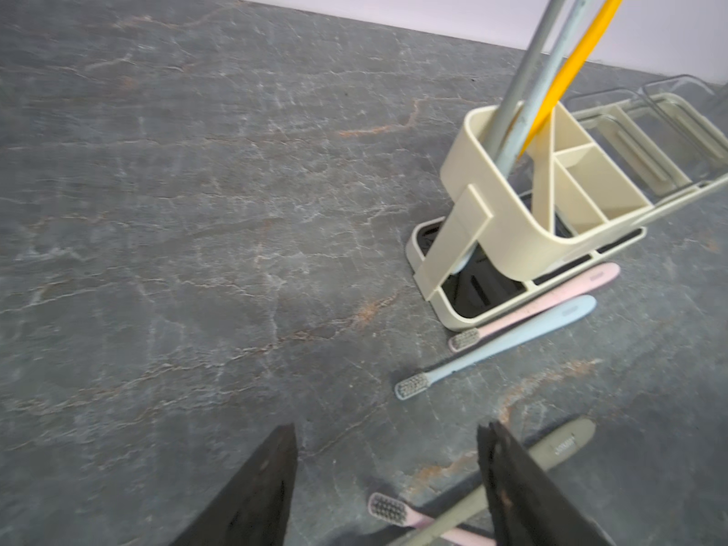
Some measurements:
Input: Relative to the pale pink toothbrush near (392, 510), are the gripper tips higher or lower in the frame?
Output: higher
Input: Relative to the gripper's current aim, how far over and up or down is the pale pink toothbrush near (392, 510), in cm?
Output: right: 0.5 centimeters, down: 10.0 centimeters
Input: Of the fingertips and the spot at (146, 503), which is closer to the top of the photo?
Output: the fingertips
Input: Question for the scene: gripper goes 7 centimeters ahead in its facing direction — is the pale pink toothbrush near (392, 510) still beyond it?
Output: no
